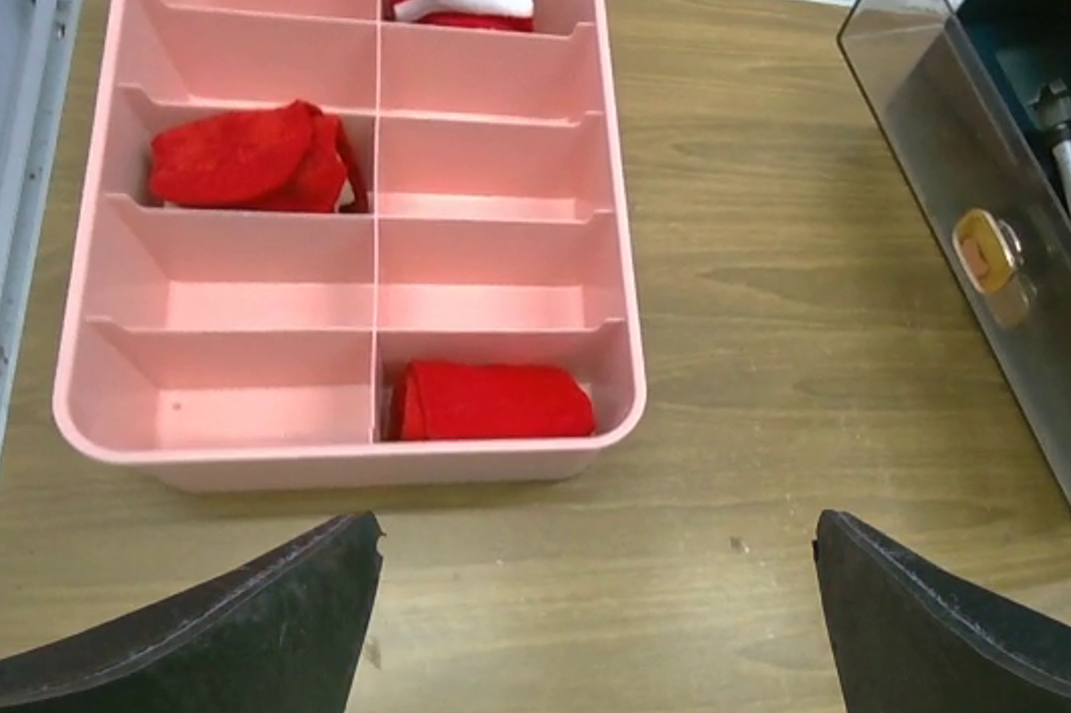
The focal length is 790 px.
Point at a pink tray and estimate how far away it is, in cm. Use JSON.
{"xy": [238, 343], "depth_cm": 35.3}
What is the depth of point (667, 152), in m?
0.504
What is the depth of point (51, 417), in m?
0.378
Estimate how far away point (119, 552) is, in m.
0.364
